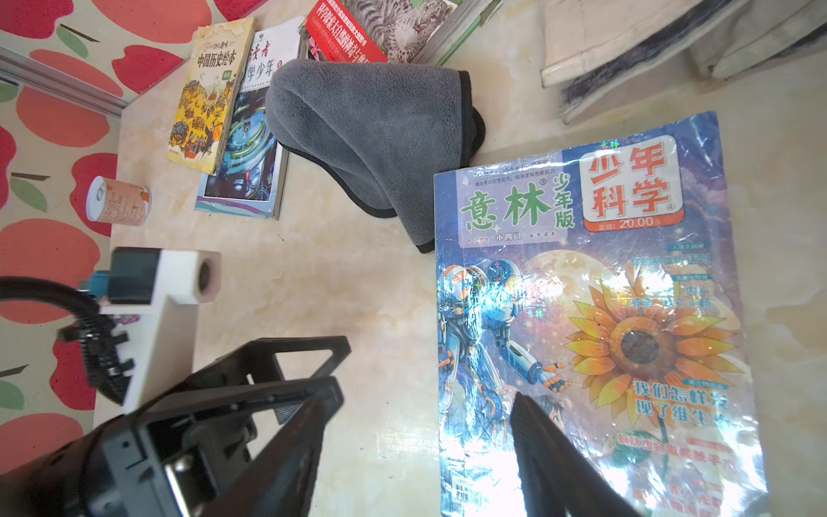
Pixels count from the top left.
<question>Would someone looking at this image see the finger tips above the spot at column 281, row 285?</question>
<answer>No.</answer>
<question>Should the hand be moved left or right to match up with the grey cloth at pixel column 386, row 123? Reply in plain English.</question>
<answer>Relative to my fingers, the grey cloth at pixel column 386, row 123 is on my left.</answer>
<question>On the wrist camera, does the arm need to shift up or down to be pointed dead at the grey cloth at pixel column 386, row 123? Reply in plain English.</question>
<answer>For the fingers to point right at the grey cloth at pixel column 386, row 123, the wrist-cam view says move up.</answer>
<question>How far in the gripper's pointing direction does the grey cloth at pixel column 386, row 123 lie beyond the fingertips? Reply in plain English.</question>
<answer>Moving straight along its axis, the tool tip reaches the level of the grey cloth at pixel column 386, row 123 after 0.203 m.</answer>
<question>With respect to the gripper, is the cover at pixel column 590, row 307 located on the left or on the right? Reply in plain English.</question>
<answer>To bring the tool in line with the cover at pixel column 590, row 307, nudge it right.</answer>
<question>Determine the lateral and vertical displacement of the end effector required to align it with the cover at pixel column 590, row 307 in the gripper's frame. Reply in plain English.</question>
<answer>Aligning the claw with the cover at pixel column 590, row 307 in gripper coordinates takes 0.119 m right and 0.029 m down.</answer>
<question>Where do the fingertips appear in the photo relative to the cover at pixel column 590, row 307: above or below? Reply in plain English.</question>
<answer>In the photo, the fingertips are below the cover at pixel column 590, row 307.</answer>
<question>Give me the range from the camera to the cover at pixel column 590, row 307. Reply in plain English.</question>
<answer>The camera sees the cover at pixel column 590, row 307 at a depth of 0.195 m.</answer>
